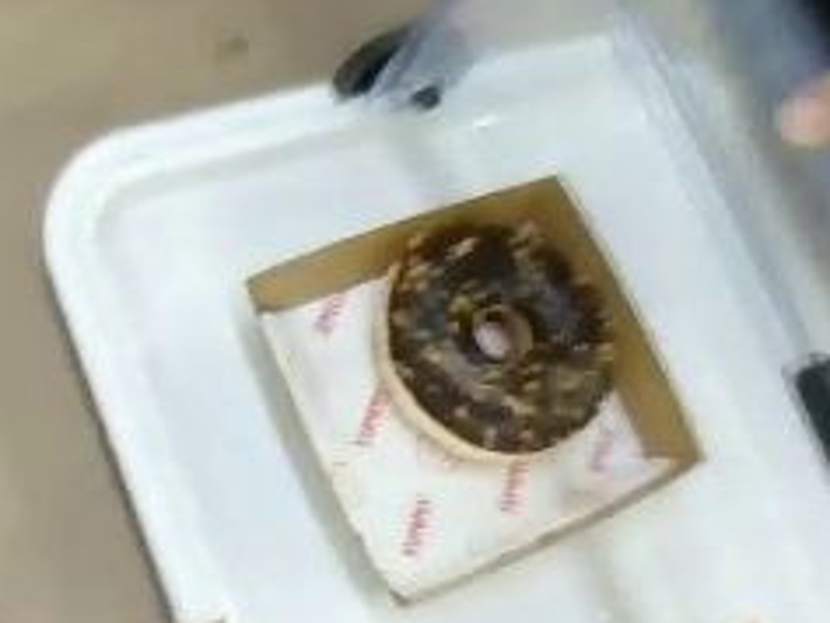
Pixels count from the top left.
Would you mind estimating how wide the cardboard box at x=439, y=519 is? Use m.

Around 0.138 m.

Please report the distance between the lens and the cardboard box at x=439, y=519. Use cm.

Around 46.6 cm.

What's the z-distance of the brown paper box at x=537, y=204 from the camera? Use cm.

Around 50.1 cm.

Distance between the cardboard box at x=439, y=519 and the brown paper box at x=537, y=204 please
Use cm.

Around 13.2 cm.

